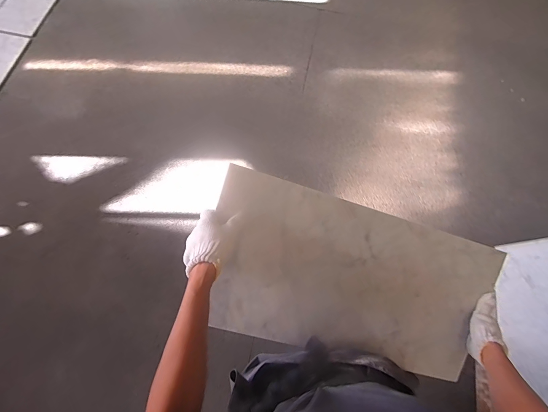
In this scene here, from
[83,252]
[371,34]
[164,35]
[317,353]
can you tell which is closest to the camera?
[317,353]

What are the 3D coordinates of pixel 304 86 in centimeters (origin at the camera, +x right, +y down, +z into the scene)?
(18.8, -73.4, 182.6)

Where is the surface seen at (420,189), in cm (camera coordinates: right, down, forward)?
(83.7, -9.5, 168.7)

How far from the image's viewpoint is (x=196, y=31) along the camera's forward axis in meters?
2.185

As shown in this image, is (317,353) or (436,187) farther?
(436,187)

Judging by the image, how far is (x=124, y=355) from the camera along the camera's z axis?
1.384 meters

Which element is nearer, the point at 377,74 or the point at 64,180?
the point at 64,180

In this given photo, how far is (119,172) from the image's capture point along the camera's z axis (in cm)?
155.6

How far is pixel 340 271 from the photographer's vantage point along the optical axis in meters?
0.591

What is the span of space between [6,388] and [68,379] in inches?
8.14

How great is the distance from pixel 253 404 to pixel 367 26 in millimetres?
2041

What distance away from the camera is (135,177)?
5.095 ft

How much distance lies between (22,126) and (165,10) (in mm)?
1196

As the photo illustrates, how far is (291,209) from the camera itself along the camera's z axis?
543 millimetres

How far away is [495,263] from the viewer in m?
0.642

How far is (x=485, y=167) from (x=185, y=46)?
2.137m

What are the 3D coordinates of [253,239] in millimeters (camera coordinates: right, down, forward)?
(-38, 61, 542)

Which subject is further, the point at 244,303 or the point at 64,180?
the point at 64,180

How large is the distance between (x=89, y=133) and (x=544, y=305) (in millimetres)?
2174

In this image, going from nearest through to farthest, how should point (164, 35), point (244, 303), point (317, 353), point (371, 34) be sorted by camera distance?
1. point (317, 353)
2. point (244, 303)
3. point (371, 34)
4. point (164, 35)

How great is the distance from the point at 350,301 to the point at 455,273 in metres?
0.234

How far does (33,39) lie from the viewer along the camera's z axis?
1.852 meters

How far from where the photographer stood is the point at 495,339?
0.559 metres
